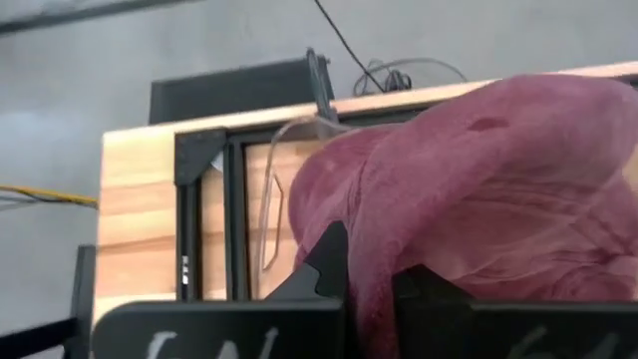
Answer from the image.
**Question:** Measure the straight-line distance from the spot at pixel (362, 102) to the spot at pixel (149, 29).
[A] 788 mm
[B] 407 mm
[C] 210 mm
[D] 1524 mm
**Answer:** D

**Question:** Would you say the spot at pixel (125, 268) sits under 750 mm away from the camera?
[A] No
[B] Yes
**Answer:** B

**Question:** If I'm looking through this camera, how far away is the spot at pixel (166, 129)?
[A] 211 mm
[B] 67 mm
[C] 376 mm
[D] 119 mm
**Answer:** C

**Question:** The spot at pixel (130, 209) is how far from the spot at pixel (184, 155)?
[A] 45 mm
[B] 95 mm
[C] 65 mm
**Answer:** B

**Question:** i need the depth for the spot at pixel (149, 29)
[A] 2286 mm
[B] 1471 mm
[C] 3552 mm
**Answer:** B

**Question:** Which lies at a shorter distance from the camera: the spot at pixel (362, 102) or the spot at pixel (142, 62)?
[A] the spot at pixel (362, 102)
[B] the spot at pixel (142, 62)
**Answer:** A

